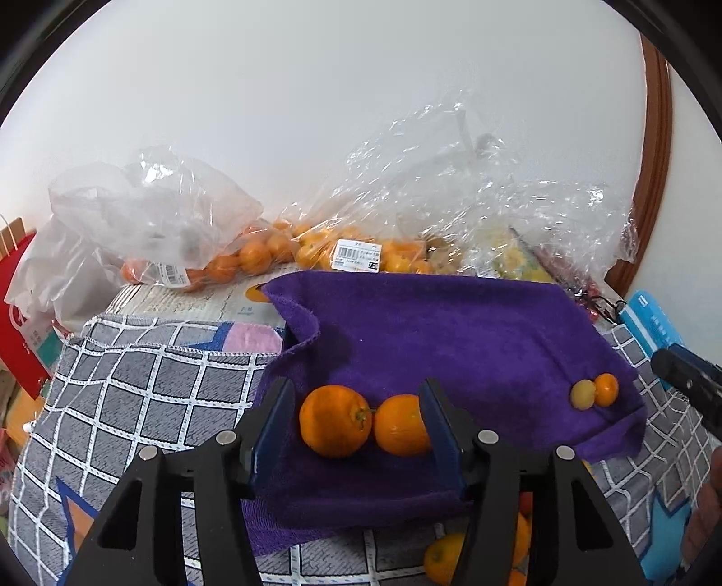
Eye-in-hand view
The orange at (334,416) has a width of 4 cm.
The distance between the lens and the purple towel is 24 cm.
